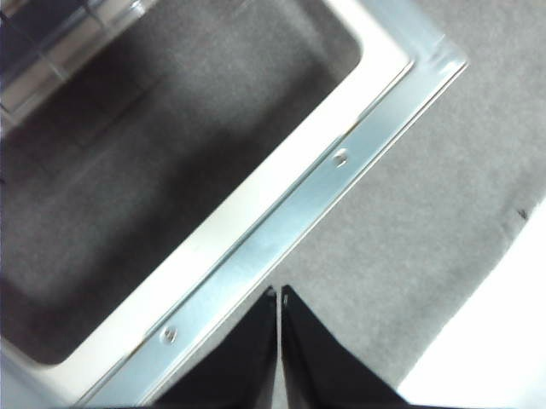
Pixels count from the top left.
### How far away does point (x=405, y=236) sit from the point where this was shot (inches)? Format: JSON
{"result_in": 10.2}

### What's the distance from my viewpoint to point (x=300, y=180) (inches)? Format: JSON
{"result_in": 7.8}

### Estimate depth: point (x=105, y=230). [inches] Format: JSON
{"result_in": 8.6}

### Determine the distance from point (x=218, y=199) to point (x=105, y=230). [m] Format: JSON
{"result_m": 0.066}

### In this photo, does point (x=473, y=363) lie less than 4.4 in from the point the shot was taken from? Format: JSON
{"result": false}

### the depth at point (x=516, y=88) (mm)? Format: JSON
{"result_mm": 274}

